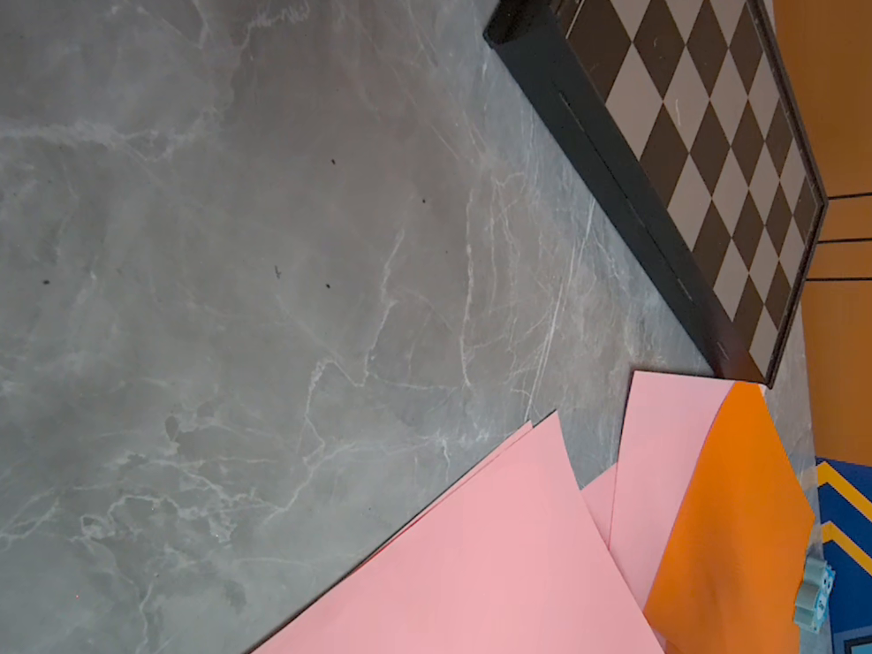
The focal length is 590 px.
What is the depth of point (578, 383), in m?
0.341
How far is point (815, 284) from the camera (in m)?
0.561
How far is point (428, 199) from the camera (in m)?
0.257
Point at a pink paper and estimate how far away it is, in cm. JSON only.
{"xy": [671, 401], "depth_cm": 41.2}
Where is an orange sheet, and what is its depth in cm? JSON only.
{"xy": [731, 570], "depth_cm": 51.4}
